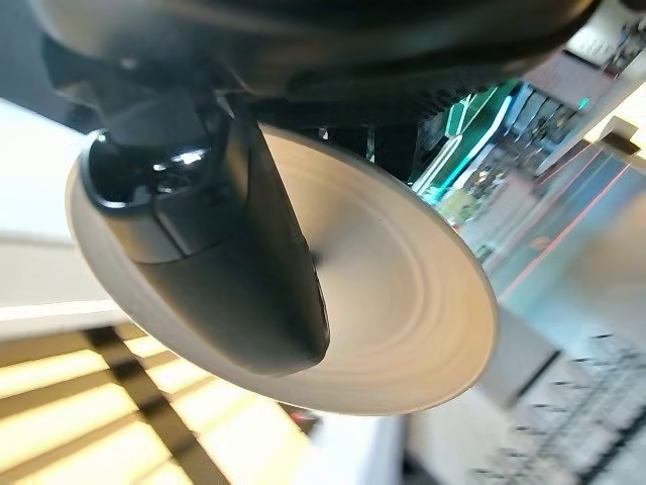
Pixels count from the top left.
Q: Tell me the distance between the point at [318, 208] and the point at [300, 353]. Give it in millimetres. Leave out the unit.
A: 47
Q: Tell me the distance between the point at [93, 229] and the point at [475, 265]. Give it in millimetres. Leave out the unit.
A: 144
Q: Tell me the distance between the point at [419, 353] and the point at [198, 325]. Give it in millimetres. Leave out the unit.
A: 101
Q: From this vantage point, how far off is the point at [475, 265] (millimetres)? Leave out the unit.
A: 104
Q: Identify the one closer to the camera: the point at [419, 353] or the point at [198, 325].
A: point at [198, 325]
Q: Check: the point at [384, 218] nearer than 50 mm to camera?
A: No.
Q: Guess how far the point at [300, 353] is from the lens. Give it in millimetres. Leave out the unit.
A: 78
